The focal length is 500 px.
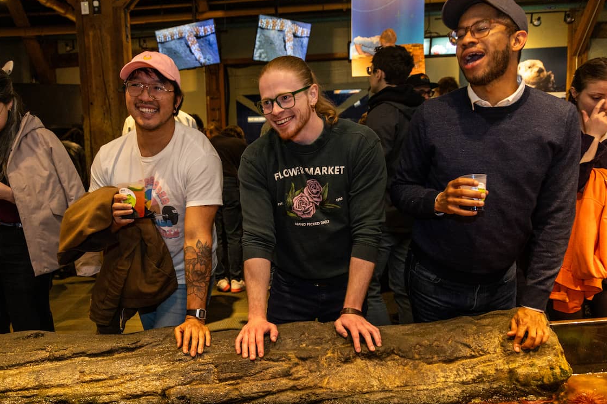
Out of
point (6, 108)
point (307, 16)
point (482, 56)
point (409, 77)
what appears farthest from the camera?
point (307, 16)

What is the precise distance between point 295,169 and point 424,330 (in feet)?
2.86

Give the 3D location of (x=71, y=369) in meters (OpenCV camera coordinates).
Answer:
(-0.93, 0.67, 2.03)

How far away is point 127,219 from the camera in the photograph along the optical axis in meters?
2.20

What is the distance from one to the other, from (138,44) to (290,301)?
11822mm

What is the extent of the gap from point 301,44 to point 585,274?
6.75 meters

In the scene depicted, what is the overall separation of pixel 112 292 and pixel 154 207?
0.43 m

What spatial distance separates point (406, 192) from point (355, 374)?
0.76 meters

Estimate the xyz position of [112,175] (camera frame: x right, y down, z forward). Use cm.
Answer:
(-89, -12, 237)

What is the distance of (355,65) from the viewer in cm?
555

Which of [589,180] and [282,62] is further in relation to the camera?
[589,180]

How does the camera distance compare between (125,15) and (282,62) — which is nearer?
(282,62)

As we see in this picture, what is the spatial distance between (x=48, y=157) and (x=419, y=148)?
2034 millimetres

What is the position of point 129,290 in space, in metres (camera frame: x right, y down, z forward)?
(-0.78, 0.40, 2.27)

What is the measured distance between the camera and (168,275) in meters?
2.27

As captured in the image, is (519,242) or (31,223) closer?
(519,242)

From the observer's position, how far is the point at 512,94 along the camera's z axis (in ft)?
6.29

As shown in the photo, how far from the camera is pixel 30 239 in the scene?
268 centimetres

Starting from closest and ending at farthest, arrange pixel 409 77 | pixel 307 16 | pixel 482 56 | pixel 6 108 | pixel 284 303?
pixel 482 56, pixel 284 303, pixel 6 108, pixel 409 77, pixel 307 16

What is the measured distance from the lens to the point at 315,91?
83.0 inches

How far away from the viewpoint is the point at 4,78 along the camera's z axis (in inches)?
107

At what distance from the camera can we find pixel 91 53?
17.1 ft

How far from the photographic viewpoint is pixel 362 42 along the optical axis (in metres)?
5.58
